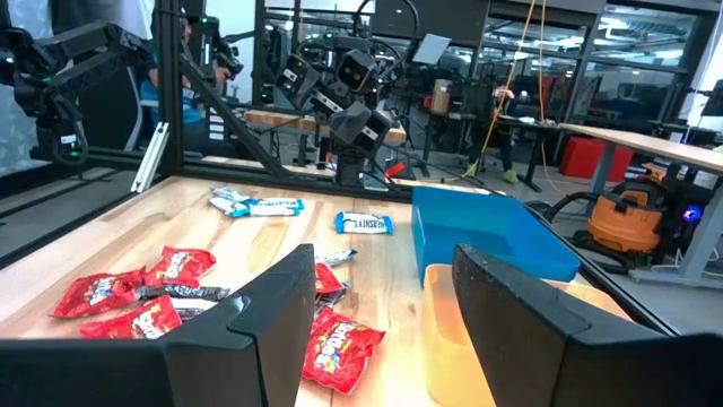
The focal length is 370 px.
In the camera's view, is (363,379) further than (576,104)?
No

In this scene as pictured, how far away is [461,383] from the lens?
0.28 meters

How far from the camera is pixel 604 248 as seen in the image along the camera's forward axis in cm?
273.4

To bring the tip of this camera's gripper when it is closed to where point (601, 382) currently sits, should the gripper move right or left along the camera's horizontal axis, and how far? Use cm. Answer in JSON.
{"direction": "right", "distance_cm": 2.5}

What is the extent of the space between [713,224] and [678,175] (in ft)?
3.27

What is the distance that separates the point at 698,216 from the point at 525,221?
9.300 feet

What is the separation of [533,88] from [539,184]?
1153 millimetres

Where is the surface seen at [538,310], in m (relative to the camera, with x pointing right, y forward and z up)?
(0.033, 0.068, -0.020)

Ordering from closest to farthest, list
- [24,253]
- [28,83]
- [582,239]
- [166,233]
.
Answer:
1. [24,253]
2. [166,233]
3. [28,83]
4. [582,239]

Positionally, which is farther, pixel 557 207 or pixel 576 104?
pixel 576 104

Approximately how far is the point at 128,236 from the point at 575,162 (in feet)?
16.54

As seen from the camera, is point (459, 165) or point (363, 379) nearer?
point (363, 379)

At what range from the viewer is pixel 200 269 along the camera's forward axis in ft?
1.38

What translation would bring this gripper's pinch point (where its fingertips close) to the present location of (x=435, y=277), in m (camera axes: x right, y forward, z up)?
(0.067, 0.270, -0.061)

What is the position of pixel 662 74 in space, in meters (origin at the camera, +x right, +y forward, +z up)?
(3.565, 4.284, 1.490)

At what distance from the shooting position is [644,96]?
4.36m

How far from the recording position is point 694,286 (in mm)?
2436

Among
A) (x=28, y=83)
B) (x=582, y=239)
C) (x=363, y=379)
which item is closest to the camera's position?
(x=363, y=379)

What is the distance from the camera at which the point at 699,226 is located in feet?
7.72

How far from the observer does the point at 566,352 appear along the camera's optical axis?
0.06m

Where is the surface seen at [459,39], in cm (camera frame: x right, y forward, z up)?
(115.1, 424.9, 187.5)

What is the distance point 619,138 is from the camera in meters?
2.63

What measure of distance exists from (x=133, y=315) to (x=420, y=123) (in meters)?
4.45

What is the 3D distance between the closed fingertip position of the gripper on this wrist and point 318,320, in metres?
0.28

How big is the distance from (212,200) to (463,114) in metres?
3.78

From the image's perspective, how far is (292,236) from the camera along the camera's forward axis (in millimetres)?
551

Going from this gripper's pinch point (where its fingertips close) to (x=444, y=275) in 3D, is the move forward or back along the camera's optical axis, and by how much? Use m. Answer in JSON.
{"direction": "forward", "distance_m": 0.272}
